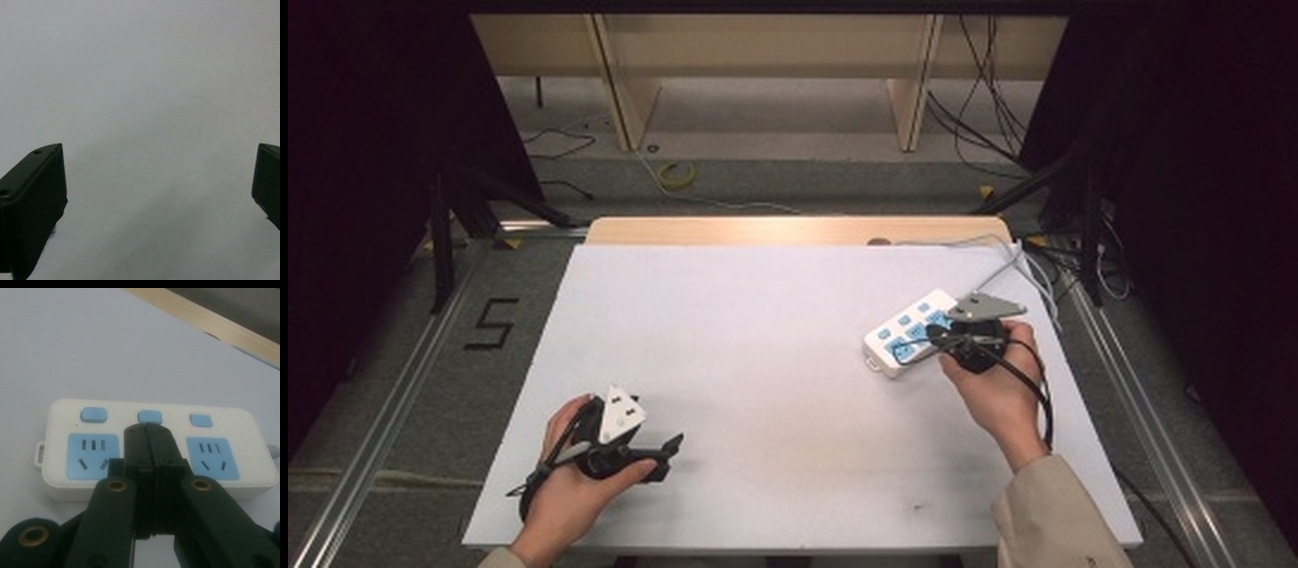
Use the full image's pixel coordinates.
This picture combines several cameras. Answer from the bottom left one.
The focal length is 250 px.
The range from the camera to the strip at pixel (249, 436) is 21 cm.
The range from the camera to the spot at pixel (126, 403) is 20 cm.
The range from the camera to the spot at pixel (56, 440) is 16 cm.
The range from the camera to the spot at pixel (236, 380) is 29 cm.
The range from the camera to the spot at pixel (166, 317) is 33 cm.
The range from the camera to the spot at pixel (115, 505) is 6 cm.
